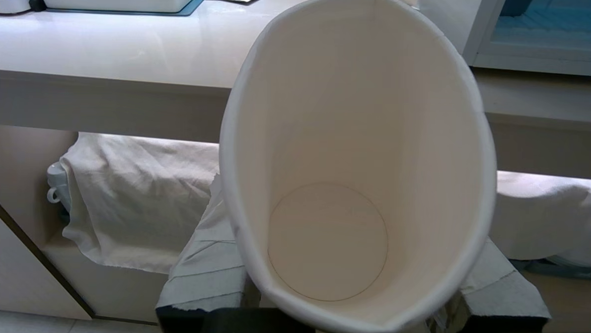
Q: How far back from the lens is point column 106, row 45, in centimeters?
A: 55.3 centimetres
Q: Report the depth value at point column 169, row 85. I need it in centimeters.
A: 45.6 centimetres
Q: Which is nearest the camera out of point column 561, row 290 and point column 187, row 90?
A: point column 187, row 90
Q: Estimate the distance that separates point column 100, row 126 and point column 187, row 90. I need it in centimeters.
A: 18.3 centimetres
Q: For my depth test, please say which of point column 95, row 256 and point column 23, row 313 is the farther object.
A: point column 23, row 313
